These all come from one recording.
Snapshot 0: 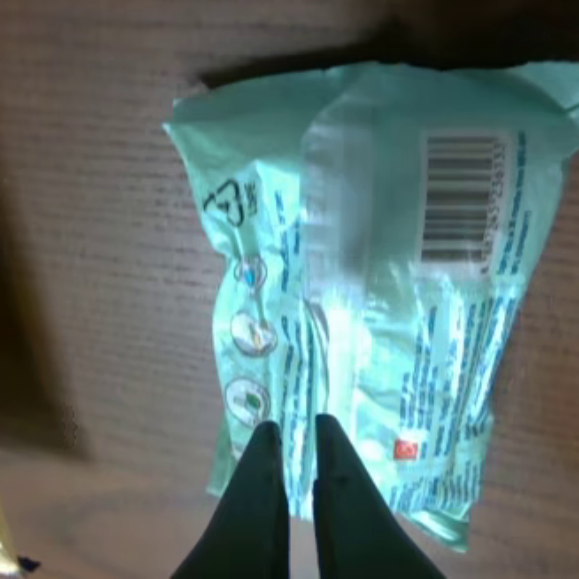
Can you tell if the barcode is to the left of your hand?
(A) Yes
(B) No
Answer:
B
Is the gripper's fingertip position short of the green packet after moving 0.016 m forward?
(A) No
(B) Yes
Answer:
B
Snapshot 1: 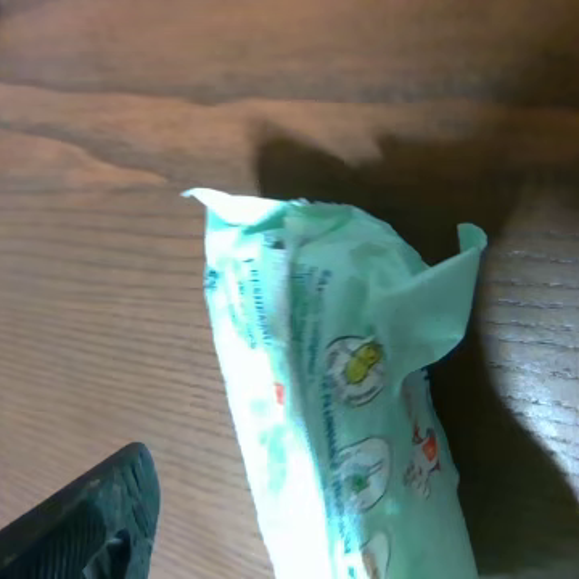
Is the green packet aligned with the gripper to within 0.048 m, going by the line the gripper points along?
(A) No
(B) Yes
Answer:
B
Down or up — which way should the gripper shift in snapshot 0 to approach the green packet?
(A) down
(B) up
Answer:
B
